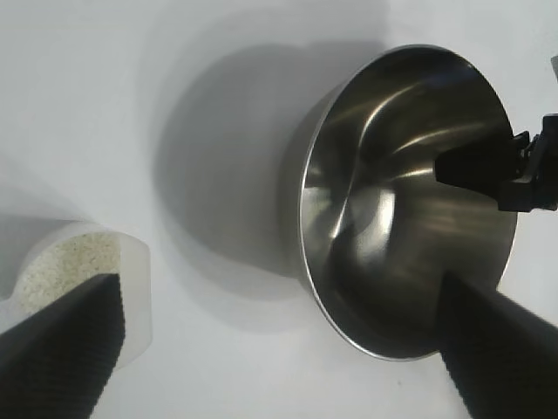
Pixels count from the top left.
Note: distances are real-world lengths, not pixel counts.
Between the spot at pixel (x=310, y=71) and the spot at pixel (x=506, y=327), what's the distance? No need to be exact. Write numbers in words.
Answer: Thirty-one centimetres
Depth of the spot at pixel (x=479, y=354) from the viewer? No need to be exact. Write numbers in words.
Answer: Ten centimetres
what is distance of the spot at pixel (x=504, y=156) to the camera
No need to be exact. Write numbers in words.
Answer: Thirty-one centimetres
depth from camera for the spot at pixel (x=234, y=160)
No need to be exact. Write numbers in words.
Answer: Thirty-four centimetres
In this image, which is closer: the spot at pixel (x=310, y=71) or the spot at pixel (x=33, y=367)?
Answer: The spot at pixel (x=33, y=367)
Which is at a greater distance from the camera, the spot at pixel (x=281, y=296) or the spot at pixel (x=506, y=327)?
Answer: The spot at pixel (x=281, y=296)
Give me the direct distance from the spot at pixel (x=234, y=160) to the spot at pixel (x=33, y=367). No need to be exact. Write numbers in words.
Answer: Twenty-seven centimetres
